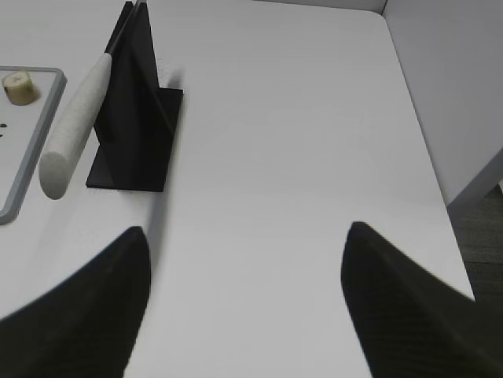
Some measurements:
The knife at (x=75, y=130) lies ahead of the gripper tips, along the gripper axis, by 0.15 m.
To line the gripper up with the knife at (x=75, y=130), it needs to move 0.11 m to the left.
